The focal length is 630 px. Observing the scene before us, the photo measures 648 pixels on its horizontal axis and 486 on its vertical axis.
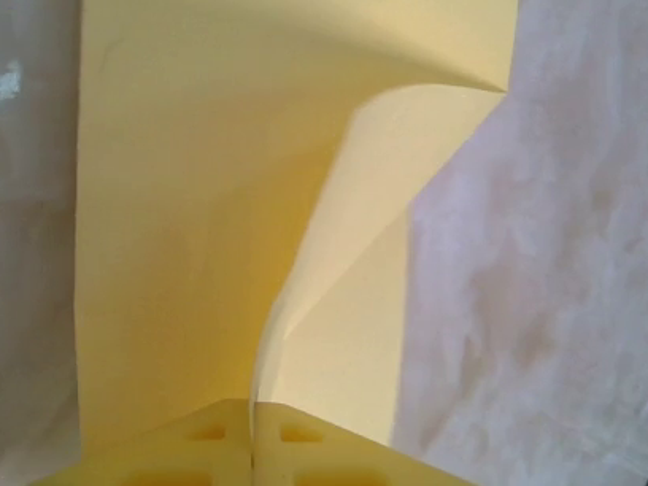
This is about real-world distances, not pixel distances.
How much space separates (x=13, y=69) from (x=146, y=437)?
55 millimetres

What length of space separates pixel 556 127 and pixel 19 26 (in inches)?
7.13

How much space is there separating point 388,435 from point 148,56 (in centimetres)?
11.5

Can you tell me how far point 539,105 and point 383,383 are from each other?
105mm

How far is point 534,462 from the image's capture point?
0.788ft

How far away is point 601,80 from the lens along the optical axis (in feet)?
0.789

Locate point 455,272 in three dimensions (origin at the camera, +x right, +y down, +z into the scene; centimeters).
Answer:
(3.6, 0.8, 18.3)

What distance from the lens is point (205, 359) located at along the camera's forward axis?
0.387 ft

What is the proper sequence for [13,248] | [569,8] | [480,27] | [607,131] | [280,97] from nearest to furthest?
1. [13,248]
2. [280,97]
3. [480,27]
4. [569,8]
5. [607,131]

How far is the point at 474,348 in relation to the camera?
0.196 meters

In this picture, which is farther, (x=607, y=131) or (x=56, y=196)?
(x=607, y=131)

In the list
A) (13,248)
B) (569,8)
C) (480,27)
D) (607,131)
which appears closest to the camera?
(13,248)

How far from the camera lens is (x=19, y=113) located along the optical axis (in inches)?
3.43

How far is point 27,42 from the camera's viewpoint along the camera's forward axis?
3.39 inches

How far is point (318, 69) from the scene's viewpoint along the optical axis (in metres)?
0.129

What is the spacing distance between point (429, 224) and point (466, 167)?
22 millimetres

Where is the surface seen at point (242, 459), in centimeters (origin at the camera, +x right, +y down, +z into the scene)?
(-1.0, 2.5, 7.3)

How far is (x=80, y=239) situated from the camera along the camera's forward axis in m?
0.098

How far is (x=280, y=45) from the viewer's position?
12.0 cm

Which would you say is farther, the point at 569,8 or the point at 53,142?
the point at 569,8

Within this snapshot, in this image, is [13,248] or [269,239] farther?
[269,239]

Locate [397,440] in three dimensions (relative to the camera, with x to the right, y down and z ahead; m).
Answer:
(0.019, 0.052, 0.173)

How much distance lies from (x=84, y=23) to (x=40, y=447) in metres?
0.068
